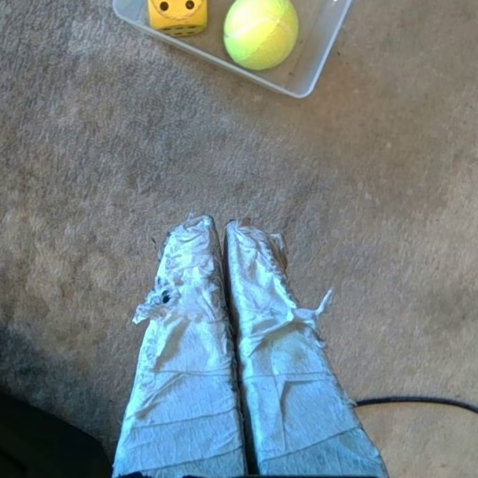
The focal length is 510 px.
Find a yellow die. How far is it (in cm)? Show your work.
Location: (172, 2)
Edges: (148, 8), (207, 8)
Apparent size = 207 - 148 = 59 px
Real size ≈ 5.1 cm
Depth = focal length × real size / apparent size = 510 × 5.1 / 59 = 44.1 cm
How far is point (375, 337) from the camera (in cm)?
55.4
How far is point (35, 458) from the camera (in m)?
0.393
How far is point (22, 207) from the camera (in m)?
0.528
